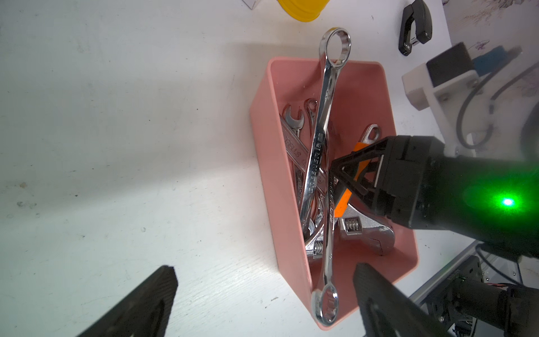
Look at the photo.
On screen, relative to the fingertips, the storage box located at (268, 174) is higher.
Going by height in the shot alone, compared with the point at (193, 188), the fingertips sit lower.
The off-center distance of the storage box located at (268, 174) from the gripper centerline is 0.1 centimeters right.
